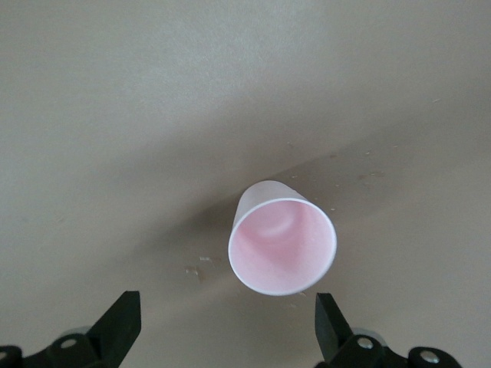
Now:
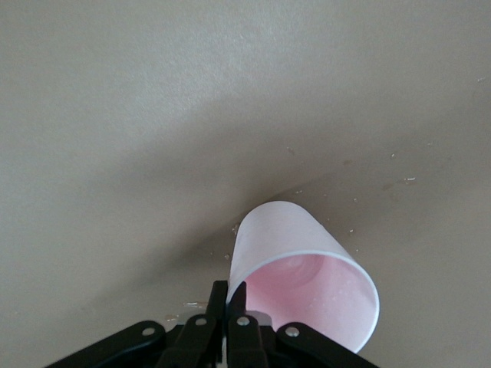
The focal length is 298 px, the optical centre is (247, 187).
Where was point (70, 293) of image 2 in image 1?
[111, 245]
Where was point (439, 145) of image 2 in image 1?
[404, 147]
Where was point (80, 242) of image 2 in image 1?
[123, 205]
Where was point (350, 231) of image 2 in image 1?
[332, 209]
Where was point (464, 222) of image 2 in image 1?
[420, 208]
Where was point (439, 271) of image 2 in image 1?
[399, 245]
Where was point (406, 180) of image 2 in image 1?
[377, 172]
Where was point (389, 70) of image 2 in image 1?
[368, 87]
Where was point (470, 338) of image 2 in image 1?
[419, 299]
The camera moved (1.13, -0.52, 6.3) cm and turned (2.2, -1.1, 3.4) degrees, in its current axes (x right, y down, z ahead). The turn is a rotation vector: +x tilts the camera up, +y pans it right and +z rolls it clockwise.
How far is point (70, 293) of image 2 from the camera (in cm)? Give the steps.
Same point in image 1: (111, 245)
Lens distortion: small
Corrected for the turn = (111, 245) rotated by (-2.2, 1.1, -3.4) degrees = (121, 264)
Disparity in x = 121 - 70 = 51 px
Pixels from centre = 121 - 247 = -126 px
Depth = (focal length · move right - pixels from centre · move ahead) / disparity = (298 · 1.13 - (-126) · 6.3) / 51 = (336.74 - (-793.8)) / 51 = 1130.54 / 51 = 22.2 cm
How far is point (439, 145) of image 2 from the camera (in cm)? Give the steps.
Same point in image 1: (404, 147)
Lens distortion: small
Corrected for the turn = (404, 147) rotated by (-2.2, 1.1, -3.4) degrees = (408, 149)
Disparity in x = 408 - 439 = -31 px
Pixels from centre = 408 - 247 = 161 px
Depth = (focal length · move right - pixels from centre · move ahead) / disparity = (298 · 1.13 - 161 · 6.3) / (-31) = (336.74 - 1014.3) / (-31) = -677.56 / (-31) = 21.9 cm
